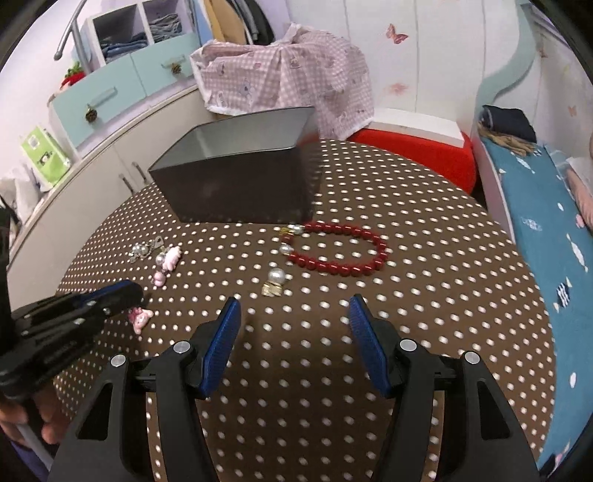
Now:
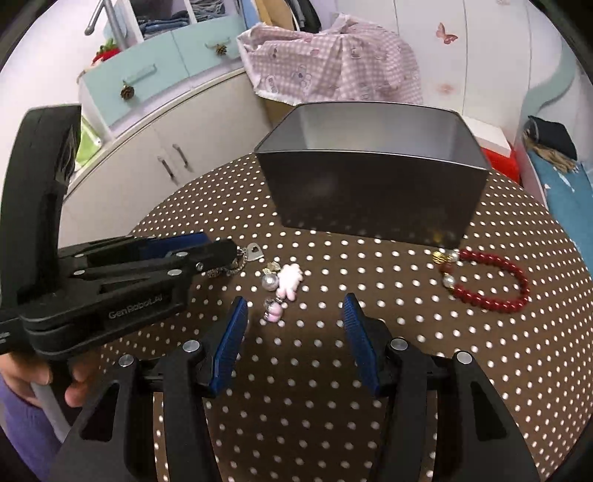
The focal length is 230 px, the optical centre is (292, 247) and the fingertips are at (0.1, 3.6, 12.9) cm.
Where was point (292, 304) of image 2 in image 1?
[172, 274]
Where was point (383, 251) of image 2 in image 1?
[240, 232]
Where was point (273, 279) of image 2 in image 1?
[162, 258]
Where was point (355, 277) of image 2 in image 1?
[215, 252]
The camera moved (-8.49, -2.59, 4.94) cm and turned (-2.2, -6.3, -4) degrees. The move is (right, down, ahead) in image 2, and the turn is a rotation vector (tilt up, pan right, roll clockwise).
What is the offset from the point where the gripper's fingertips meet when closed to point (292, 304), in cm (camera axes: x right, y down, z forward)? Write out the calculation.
In image 1: (172, 274)
Lens distortion: too large to triangulate
Estimated depth ≈ 14.2 cm
Right of the camera = (x − centre x) × depth / focal length = (292 − 292) × 14.2 / 230 = 0.0 cm
Down from the camera = (y − centre y) × depth / focal length = (304 − 247) × 14.2 / 230 = 3.5 cm
Offset = (right, down, depth) − fingertips = (0.0, 3.5, 14.2) − (0.1, 3.6, 12.9) = (-0.1, -0.1, 1.3) cm
Between the fingers? maybe
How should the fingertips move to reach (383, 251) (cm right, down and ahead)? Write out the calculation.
In image 1: (240, 232)
Lens distortion: small
Corrected for the turn = (240, 232) rotated by (2.2, 6.3, 4) degrees = (267, 221)
Shift in x = 267 − 383 = -116 px
Pixels from centre = 267 − 292 = -25 px
Depth = (focal length × move right − pixels from centre × move ahead) / shift = (230 × (-8.49) − (-25) × 4.94) / (-116) = (-1952.7 − (-123.5)) / (-116) = -1829.2 / (-116) = 15.8 cm
Right of the camera ≈ 6.6 cm
Down from the camera ≈ 0.3 cm
Offset = (right, down, depth) − fingertips = (6.6, 0.3, 15.8) − (0.1, 3.6, 12.9) = (6.5, -3.3, 2.9) cm
Between the fingers? no
